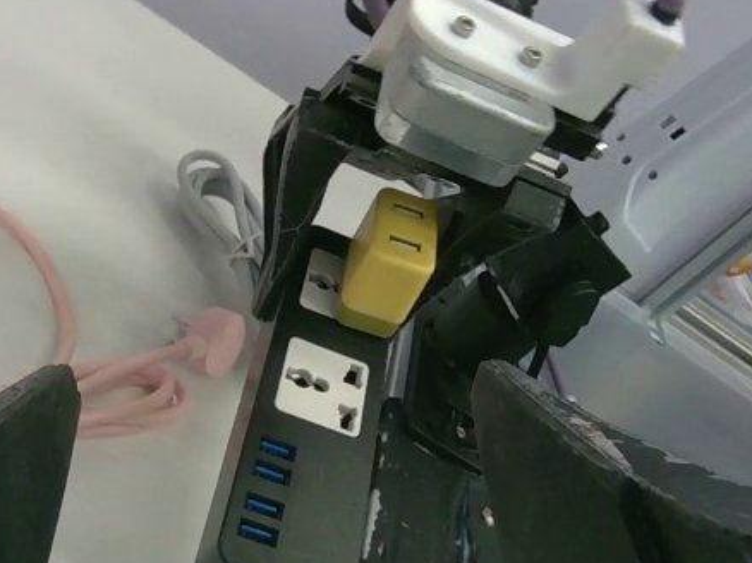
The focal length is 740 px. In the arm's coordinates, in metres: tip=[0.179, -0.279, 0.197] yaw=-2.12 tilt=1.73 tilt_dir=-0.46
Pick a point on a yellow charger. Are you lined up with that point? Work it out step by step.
Yellow charger: pixel (392, 248)
Going straight down, the gripper lands: below the picture
Gap right in the picture ≈ 0.062 m
Gap up in the picture ≈ 0.113 m
Picture right, in the arm's axes = (cos(yaw), sin(yaw)) = (cos(-2.12), sin(-2.12)) = (-0.522, -0.853)
Picture up, in the arm's axes = (-sin(yaw), cos(yaw)) = (0.853, -0.522)
Move = gap right × picture right + gap up × picture up = 0.062 × (-0.522, -0.853) + 0.113 × (0.853, -0.522) = (0.064, -0.112) m
New position = tip + move = (0.179, -0.279) + (0.064, -0.112) = (0.243, -0.391) m
Distance to move = √(0.064² + (-0.112)²) = 0.129 m
Lined up (within 0.02 m)? 0.129 ≥ 0.02, so no
